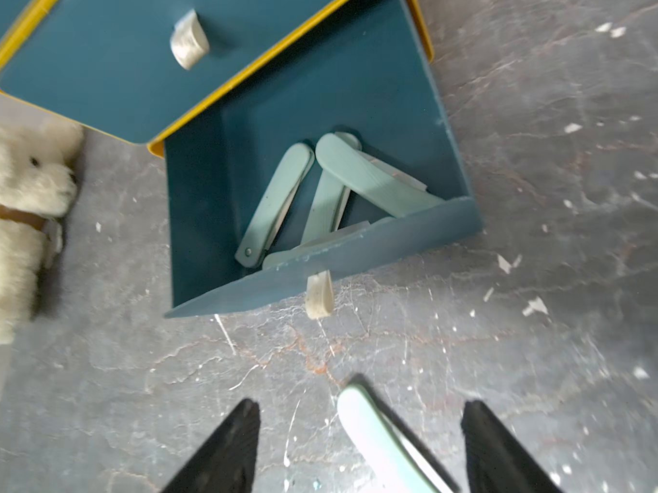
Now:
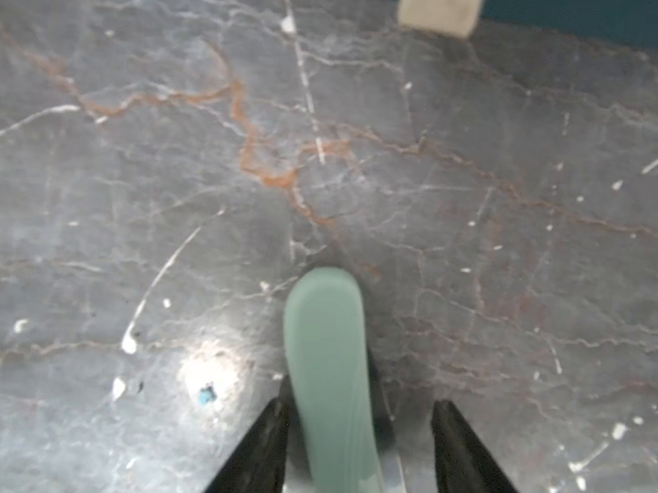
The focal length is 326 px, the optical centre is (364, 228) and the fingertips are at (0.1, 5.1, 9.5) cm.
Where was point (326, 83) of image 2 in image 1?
[327, 322]
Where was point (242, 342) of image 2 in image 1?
[325, 452]
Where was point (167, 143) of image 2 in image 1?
[283, 368]
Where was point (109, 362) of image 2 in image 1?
[281, 472]
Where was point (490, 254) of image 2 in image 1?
[419, 375]
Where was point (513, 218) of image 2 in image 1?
[422, 352]
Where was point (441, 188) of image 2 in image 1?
[383, 349]
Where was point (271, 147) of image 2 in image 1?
[315, 356]
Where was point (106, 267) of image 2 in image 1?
[274, 427]
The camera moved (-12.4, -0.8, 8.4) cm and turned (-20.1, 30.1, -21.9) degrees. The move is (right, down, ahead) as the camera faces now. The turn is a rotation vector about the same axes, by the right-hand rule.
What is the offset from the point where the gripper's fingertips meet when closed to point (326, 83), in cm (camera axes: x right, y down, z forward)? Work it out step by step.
Match in image 1: (327, 322)
Lens distortion: small
Without the rotation = (327, 322) rotated by (20.1, -30.1, 21.9) degrees = (111, 150)
Shift in x = 111 - 326 = -215 px
Pixels from centre = 111 - 364 = -253 px
Depth = (focal length * move right - pixels from centre * move ahead) / shift = (326 * (-12.4) - (-253) * 8.4) / (-215) = (-4042.4 - (-2125.2)) / (-215) = -1917.2 / (-215) = 8.9 cm
Right of the camera ~ -1.0 cm
Down from the camera ~ -3.7 cm
From the fingertips = (right, down, depth) - fingertips = (-1.0, -3.7, 8.9) - (0.1, 5.1, 9.5) = (-1.1, -8.8, -0.6) cm
Is that point where the fingertips would close? no
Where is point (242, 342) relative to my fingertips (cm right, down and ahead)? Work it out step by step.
Match in image 1: (325, 452)
Lens distortion: small
Without the rotation = (325, 452) rotated by (20.1, -30.1, 21.9) degrees = (70, 283)
Shift in x = 70 - 242 = -172 px
Pixels from centre = 70 - 364 = -294 px
Depth = (focal length * move right - pixels from centre * move ahead) / shift = (326 * (-12.4) - (-294) * 8.4) / (-172) = (-4042.4 - (-2469.6)) / (-172) = -1572.8 / (-172) = 9.1 cm
Right of the camera ~ -3.4 cm
Down from the camera ~ 3.0 cm
From the fingertips = (right, down, depth) - fingertips = (-3.4, 3.0, 9.1) - (0.1, 5.1, 9.5) = (-3.5, -2.1, -0.4) cm
Is that point where the fingertips would close? no
